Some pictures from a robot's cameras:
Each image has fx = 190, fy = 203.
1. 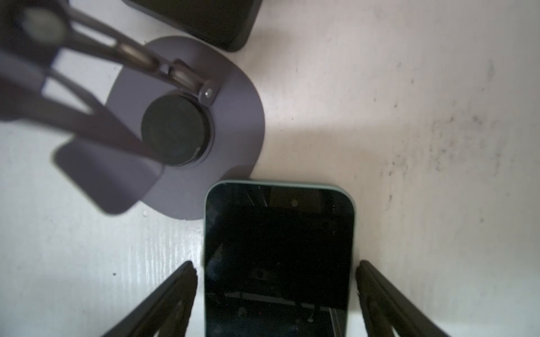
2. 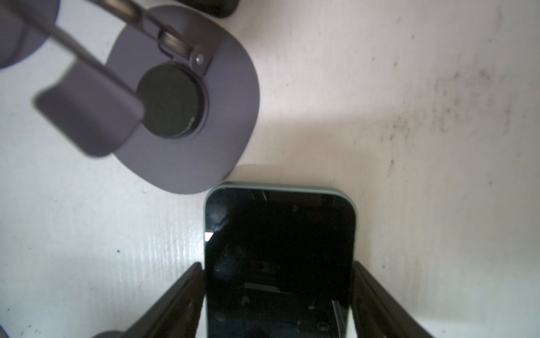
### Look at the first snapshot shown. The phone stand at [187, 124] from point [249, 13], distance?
Going straight from the phone stand at [187, 124] to point [249, 13] covers 5.7 centimeters.

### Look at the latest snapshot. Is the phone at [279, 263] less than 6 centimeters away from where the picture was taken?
No

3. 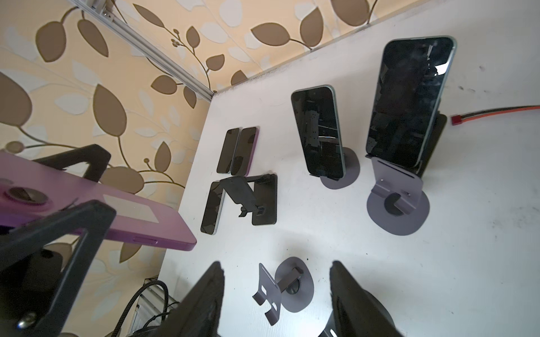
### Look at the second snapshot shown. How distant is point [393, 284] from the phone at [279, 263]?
In the real scene, the phone at [279, 263] and point [393, 284] are separated by 6.1 centimeters, point to point.

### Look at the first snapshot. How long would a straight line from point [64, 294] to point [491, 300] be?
Going straight from point [64, 294] to point [491, 300] covers 23.6 centimeters.

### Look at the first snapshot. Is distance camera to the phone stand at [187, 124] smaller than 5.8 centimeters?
No

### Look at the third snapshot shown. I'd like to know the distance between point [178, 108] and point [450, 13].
The 3D distance between point [178, 108] and point [450, 13] comes to 82.7 centimeters.

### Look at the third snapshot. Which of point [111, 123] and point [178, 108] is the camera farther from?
Of point [111, 123] and point [178, 108], the one sitting further away is point [178, 108].

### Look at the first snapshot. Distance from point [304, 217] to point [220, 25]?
The direct distance between point [220, 25] and point [304, 217] works out to 9.3 centimeters.

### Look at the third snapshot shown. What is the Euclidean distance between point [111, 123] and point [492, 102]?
Taking depth into account, point [111, 123] and point [492, 102] are 90.0 centimeters apart.

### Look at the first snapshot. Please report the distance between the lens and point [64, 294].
Measured from the camera, point [64, 294] is 11.2 centimeters away.

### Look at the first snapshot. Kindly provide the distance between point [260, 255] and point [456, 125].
The distance from point [260, 255] to point [456, 125] is 11.2 centimeters.

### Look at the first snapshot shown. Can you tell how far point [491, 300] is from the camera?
Point [491, 300] appears at a camera distance of 9.7 centimeters.

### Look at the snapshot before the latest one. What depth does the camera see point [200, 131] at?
Point [200, 131] has a depth from the camera of 10.0 centimeters.

